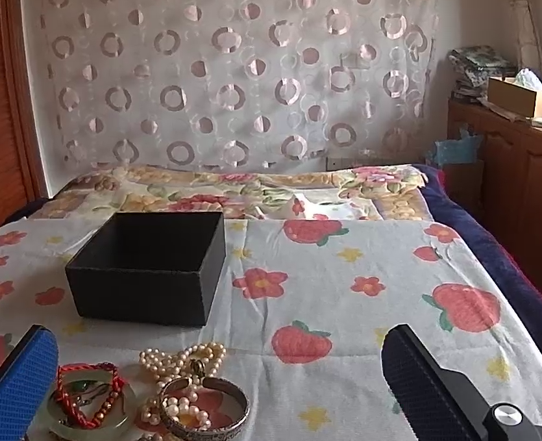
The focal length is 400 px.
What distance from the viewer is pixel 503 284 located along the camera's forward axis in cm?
84.2

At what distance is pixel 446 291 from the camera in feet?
1.242

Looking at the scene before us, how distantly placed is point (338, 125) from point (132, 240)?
1931 mm

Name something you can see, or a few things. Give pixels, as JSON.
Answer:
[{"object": "open black box", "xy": [150, 267]}, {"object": "pale green bangle", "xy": [84, 434]}, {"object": "silver bangle", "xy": [202, 408]}]

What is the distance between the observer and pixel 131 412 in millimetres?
248

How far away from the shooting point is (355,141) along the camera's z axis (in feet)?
7.336

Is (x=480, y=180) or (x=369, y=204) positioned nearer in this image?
(x=369, y=204)

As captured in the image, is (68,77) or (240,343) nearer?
(240,343)

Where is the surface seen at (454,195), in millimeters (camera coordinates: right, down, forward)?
(901, -118, 1815)

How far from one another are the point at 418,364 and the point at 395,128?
228.1 cm

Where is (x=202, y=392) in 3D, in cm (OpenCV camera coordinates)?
(-4.7, 12.6, 27.1)

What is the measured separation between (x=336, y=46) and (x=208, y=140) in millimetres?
903

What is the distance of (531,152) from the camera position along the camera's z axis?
1.410m

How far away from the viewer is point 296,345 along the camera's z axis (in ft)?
1.052

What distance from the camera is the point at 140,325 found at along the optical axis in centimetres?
34.2

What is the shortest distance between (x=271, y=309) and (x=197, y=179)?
122.7 centimetres

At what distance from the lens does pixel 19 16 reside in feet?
5.935

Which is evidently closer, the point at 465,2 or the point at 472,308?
the point at 472,308
